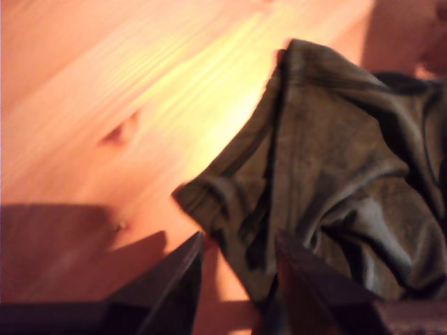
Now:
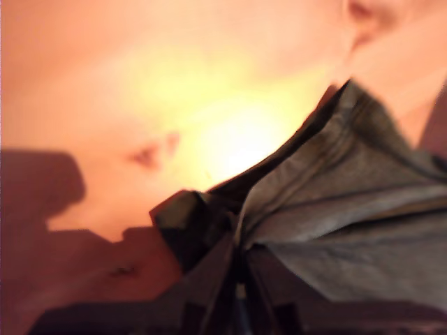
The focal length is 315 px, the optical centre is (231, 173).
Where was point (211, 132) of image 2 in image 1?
[164, 101]
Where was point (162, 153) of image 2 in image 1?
[128, 128]
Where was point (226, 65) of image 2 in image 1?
[163, 43]
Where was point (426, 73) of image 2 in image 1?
[345, 3]
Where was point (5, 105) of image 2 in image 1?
out of view
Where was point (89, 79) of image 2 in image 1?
[56, 84]
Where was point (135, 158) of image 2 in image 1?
[107, 136]
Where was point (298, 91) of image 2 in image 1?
[230, 49]
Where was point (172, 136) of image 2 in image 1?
[133, 112]
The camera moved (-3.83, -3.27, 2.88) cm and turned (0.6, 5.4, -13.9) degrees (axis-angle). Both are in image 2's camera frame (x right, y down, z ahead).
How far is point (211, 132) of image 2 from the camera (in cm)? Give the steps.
In image 1: (164, 101)
Lens distortion: small
With the camera's turn undone = (164, 101) rotated by (-0.6, -5.4, 13.9) degrees = (152, 85)
Shift in x = 152 − 211 = -59 px
Pixels from centre = 152 − 231 = -79 px
Depth = (focal length × move right − pixels from centre × move ahead) ÷ shift = (315 × (-3.83) − (-79) × 2.88) ÷ (-59) = (-1206.45 − (-227.52)) ÷ (-59) = -978.93 ÷ (-59) = 16.6 cm
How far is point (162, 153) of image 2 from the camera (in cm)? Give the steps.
In image 1: (128, 128)
Lens distortion: small
With the camera's turn undone = (128, 128) rotated by (-0.6, -5.4, 13.9) degrees = (109, 102)
Shift in x = 109 − 162 = -53 px
Pixels from centre = 109 − 231 = -122 px
Depth = (focal length × move right − pixels from centre × move ahead) ÷ shift = (315 × (-3.83) − (-122) × 2.88) ÷ (-53) = (-1206.45 − (-351.36)) ÷ (-53) = -855.09 ÷ (-53) = 16.1 cm
